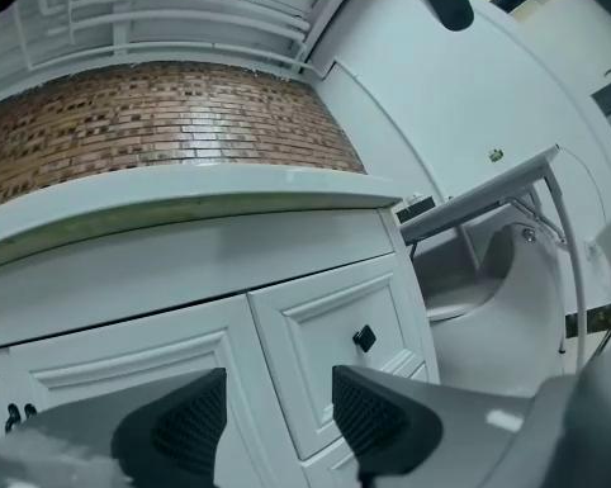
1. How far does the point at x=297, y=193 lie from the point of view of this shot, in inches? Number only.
9.4
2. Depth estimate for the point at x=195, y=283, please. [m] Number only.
0.170
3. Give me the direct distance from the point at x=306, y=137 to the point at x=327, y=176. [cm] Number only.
105.6
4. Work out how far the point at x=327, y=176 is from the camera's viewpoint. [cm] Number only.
28.0
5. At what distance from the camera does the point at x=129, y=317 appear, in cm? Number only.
12.6
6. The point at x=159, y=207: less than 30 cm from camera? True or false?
True.
